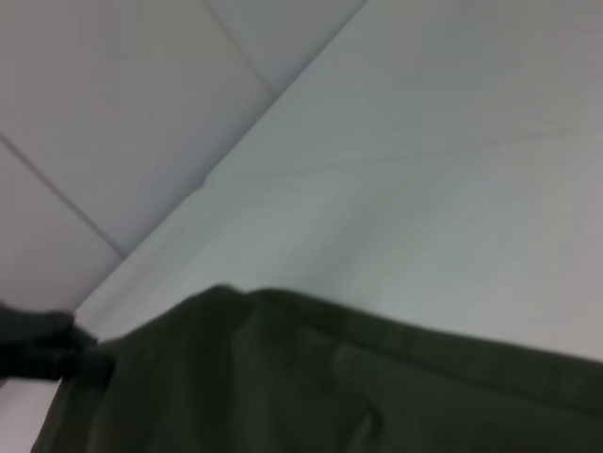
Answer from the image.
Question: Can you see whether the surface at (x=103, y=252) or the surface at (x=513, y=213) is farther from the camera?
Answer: The surface at (x=103, y=252).

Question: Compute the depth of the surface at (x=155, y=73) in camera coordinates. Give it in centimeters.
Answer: ~88.0 cm.

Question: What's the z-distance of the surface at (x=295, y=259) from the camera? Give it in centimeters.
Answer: ~52.2 cm.

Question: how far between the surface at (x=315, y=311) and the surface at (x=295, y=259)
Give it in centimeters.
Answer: ~10.1 cm.

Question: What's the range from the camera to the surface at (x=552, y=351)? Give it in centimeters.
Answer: ~28.5 cm.

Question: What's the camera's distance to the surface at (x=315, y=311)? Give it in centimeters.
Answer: ~42.9 cm.

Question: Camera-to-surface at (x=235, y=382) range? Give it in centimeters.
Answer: ~41.5 cm.

